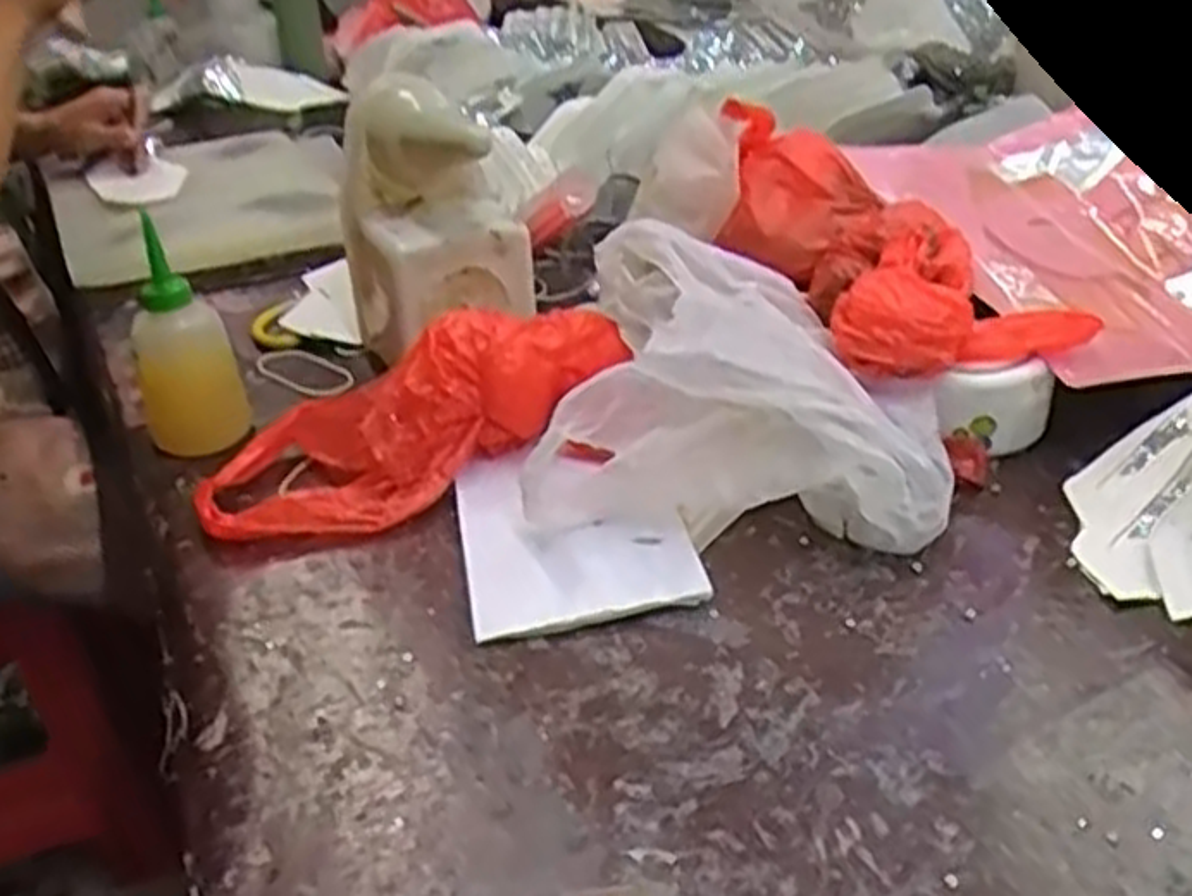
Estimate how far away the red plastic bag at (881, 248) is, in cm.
76.0
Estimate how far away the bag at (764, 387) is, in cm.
69.8
